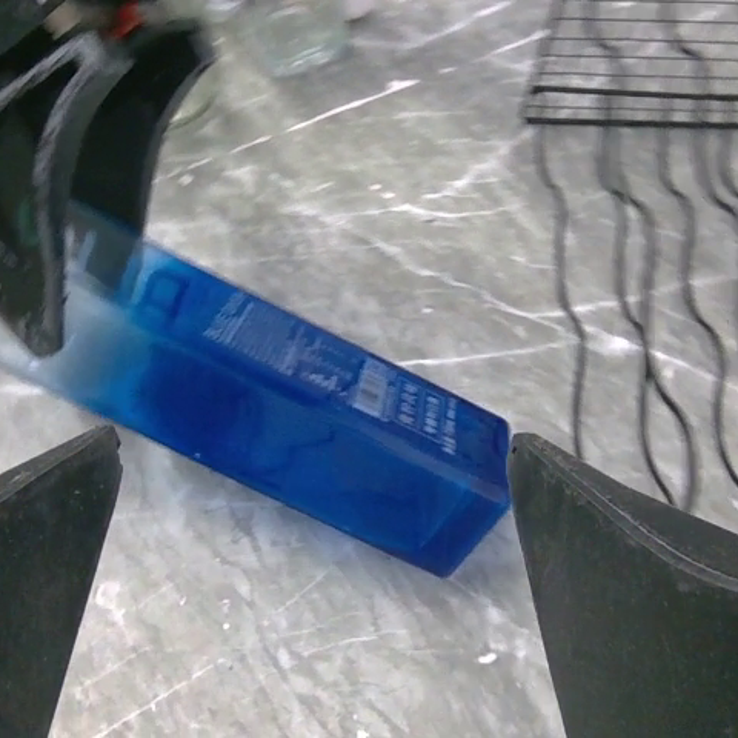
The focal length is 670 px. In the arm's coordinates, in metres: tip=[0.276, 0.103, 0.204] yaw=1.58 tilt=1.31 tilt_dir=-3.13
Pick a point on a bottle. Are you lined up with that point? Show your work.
Bottle: at (189, 360)
Where the gripper would land if it went straight down: (322, 575)
Offset right in the picture ≈ -0.050 m
Offset up in the picture ≈ 0.064 m
Picture right, in the arm's axes = (cos(yaw), sin(yaw)) = (cos(1.58), sin(1.58)) = (-0.009, 1.000)
Picture up, in the arm's axes = (-sin(yaw), cos(yaw)) = (-1.000, -0.009)
Move = offset right · picture right + offset up · picture up = -0.050 · (-0.009, 1.000) + 0.064 · (-1.000, -0.009) = (-0.064, -0.051) m
Target = tip + move = (0.276, 0.103) + (-0.064, -0.051) = (0.212, 0.052) m
Length of the move = √((-0.064)² + (-0.051)²) = 0.082 m
Lined up (within 0.02 m)? 0.082 ≥ 0.02, so no
